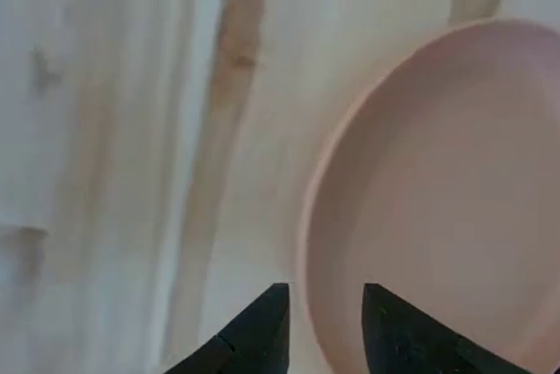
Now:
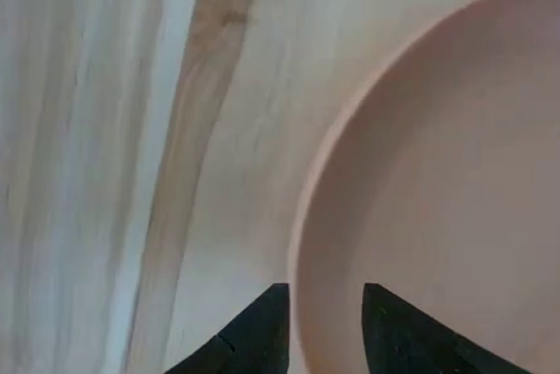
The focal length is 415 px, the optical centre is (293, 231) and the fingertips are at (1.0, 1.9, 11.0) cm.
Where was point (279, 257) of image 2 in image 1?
[289, 254]
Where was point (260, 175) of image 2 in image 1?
[270, 186]
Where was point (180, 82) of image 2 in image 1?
[203, 118]
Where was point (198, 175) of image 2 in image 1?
[221, 190]
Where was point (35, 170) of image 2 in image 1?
[91, 190]
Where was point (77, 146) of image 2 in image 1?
[123, 170]
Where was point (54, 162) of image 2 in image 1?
[106, 183]
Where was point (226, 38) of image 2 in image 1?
[237, 79]
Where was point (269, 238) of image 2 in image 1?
[280, 237]
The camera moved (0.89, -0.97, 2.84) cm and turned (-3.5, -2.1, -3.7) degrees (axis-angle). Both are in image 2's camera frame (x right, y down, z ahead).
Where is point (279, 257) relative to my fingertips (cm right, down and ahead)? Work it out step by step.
Same point in image 1: (289, 254)
Lens distortion: small
Corrected for the turn = (289, 254) rotated by (3.5, 2.1, 3.7) degrees = (304, 229)
Disparity in y = 229 - 257 = -28 px
Pixels from centre = 229 - 231 = -2 px
Depth = (focal length * move down - pixels from centre * move ahead) / disparity = (415 * (-0.97) - (-2) * 2.84) / (-28) = (-402.55 - (-5.68)) / (-28) = -396.87 / (-28) = 14.2 cm
Right of the camera = (x - centre x) * depth / focal length = (279 - 293) * 14.2 / 415 = -0.5 cm
Down from the camera = (y - centre y) * depth / focal length = (257 - 231) * 14.2 / 415 = 0.9 cm
Offset = (right, down, depth) - fingertips = (-0.5, 0.9, 14.2) - (1.0, 1.9, 11.0) = (-1.5, -1.0, 3.2) cm
Would closing now pinch that exact spot? no
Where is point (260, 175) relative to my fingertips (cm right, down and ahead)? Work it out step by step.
Same point in image 1: (270, 186)
Lens distortion: small
Corrected for the turn = (270, 186) rotated by (3.5, 2.1, 3.7) degrees = (289, 159)
Disparity in x = 289 - 260 = 29 px
Pixels from centre = 289 - 293 = -4 px
Depth = (focal length * move right - pixels from centre * move ahead) / disparity = (415 * 0.89 - (-4) * 2.84) / 29 = (369.35 - (-11.36)) / 29 = 380.71 / 29 = 13.1 cm
Right of the camera = (x - centre x) * depth / focal length = (260 - 293) * 13.1 / 415 = -1.0 cm
Down from the camera = (y - centre y) * depth / focal length = (175 - 231) * 13.1 / 415 = -1.8 cm
Offset = (right, down, depth) - fingertips = (-1.0, -1.8, 13.1) - (1.0, 1.9, 11.0) = (-2.0, -3.7, 2.1) cm
Would closing now pinch that exact spot? no
